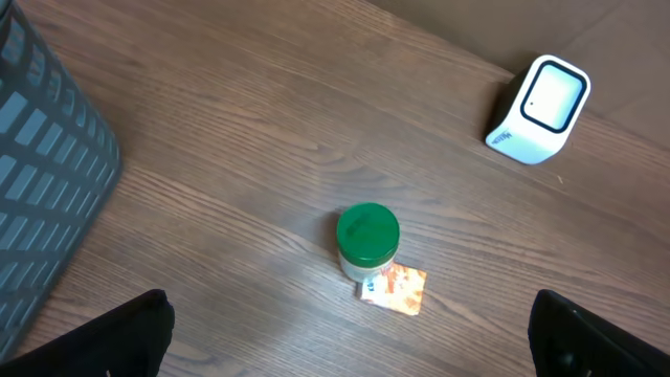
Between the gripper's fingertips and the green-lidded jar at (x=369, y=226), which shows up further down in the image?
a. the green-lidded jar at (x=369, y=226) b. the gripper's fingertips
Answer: b.
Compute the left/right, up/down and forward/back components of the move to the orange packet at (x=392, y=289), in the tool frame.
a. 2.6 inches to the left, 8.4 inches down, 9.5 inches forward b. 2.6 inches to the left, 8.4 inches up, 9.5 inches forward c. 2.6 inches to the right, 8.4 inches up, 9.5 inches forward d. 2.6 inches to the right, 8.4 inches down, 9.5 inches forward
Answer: d.
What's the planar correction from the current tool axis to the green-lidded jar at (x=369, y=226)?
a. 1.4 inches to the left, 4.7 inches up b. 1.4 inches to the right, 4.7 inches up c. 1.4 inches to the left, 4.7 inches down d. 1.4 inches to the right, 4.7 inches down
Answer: d.
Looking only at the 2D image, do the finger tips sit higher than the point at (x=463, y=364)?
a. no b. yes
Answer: b.
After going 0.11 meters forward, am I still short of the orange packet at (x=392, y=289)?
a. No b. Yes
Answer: b.
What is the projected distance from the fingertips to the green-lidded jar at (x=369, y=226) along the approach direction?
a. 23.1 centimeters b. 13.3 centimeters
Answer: a.
